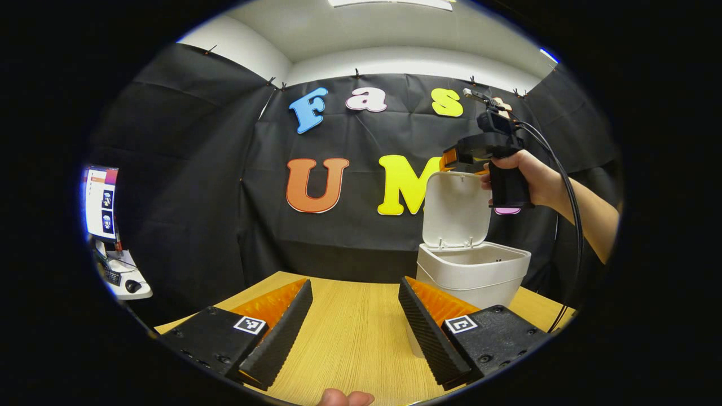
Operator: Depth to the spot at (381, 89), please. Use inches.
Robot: About 31.0 in
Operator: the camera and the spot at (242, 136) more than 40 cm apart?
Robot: Yes
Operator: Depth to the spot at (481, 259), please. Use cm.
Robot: About 36.7 cm
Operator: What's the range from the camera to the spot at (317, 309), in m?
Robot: About 0.457 m
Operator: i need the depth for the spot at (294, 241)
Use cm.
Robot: About 75.9 cm
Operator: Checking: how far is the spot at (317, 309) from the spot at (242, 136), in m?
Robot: About 0.935 m
